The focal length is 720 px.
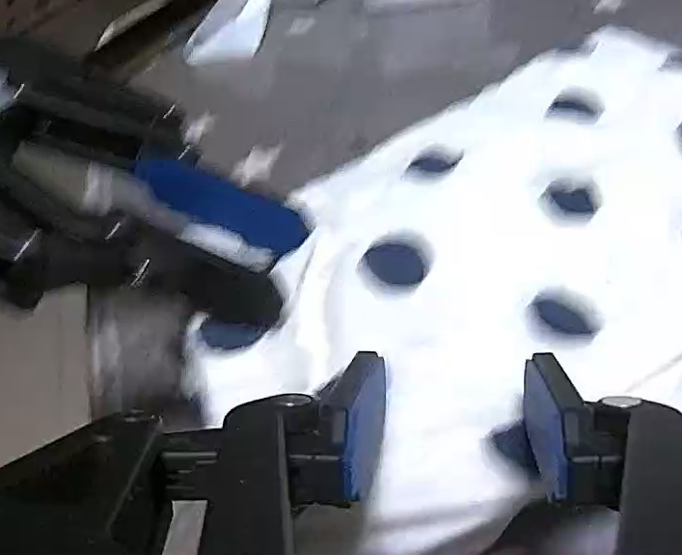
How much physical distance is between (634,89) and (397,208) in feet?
0.38

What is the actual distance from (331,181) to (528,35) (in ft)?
0.68

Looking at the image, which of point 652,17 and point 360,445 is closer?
point 360,445

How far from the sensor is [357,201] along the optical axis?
0.788ft

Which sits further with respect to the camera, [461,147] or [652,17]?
[652,17]

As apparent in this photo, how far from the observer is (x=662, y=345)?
0.18 m

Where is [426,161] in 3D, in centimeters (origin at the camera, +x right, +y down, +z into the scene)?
(3.0, -4.1, 25.0)

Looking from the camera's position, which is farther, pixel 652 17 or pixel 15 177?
pixel 652 17

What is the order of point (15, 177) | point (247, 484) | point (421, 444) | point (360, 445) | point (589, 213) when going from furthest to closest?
1. point (589, 213)
2. point (15, 177)
3. point (421, 444)
4. point (360, 445)
5. point (247, 484)

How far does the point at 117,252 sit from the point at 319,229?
0.242 ft

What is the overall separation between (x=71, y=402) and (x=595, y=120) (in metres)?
1.25

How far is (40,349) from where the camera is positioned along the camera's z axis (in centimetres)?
144.2

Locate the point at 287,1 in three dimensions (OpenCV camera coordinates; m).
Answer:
(-0.045, -0.209, 0.520)

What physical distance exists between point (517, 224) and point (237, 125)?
0.726ft

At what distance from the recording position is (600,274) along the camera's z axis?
20.2cm

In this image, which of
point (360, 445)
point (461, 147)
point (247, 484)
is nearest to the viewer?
point (247, 484)

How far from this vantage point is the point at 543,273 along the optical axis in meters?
0.20

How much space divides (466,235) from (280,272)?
0.06 metres

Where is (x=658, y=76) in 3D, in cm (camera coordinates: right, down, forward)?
(12.9, -8.1, 26.4)

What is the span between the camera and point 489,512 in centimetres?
14.3

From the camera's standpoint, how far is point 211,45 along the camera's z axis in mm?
483

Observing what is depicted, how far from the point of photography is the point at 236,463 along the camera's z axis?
86 millimetres

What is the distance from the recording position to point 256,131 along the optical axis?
0.39 meters
